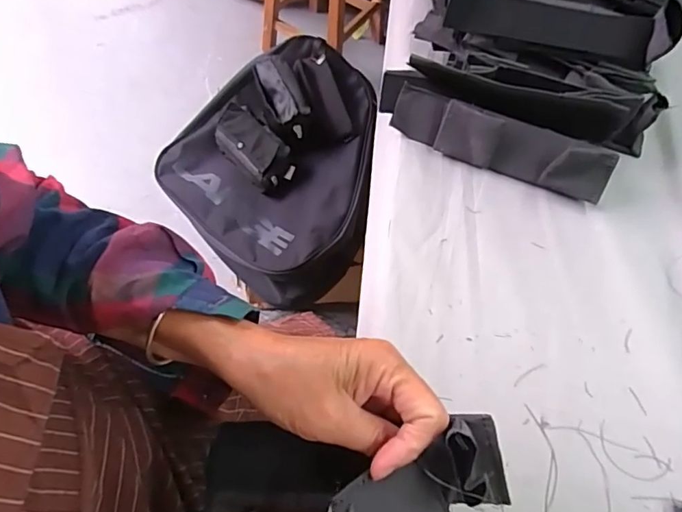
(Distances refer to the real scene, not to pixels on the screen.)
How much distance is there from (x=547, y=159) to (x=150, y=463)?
406mm

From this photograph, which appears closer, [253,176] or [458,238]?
[458,238]

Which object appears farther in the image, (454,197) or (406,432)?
(454,197)

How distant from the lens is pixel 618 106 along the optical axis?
0.420 metres

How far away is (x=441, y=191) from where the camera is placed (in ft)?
1.472

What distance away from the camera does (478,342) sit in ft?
1.260

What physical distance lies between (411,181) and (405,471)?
27.0 cm

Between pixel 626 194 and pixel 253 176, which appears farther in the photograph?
pixel 253 176

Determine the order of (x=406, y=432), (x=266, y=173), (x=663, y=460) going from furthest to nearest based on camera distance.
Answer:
(x=266, y=173) → (x=663, y=460) → (x=406, y=432)

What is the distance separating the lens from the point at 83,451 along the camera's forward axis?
1.036ft

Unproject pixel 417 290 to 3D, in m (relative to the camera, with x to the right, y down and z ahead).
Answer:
(0.061, 0.027, 0.406)

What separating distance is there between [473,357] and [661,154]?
0.284 m

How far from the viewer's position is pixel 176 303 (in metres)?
0.279

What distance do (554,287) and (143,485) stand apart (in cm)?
34.3

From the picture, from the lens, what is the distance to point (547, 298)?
406mm

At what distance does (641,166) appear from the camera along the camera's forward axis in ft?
1.570

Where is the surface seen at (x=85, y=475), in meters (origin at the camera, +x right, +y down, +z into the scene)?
(-0.158, 0.136, 0.311)

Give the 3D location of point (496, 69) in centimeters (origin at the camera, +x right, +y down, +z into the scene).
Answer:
(13.1, -15.6, 43.1)

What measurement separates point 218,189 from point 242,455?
0.665 meters

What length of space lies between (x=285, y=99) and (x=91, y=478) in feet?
2.340

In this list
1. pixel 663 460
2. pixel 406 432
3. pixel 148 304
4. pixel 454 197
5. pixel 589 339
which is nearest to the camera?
pixel 406 432

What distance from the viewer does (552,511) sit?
1.091 ft

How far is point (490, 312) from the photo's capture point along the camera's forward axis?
39.6 cm
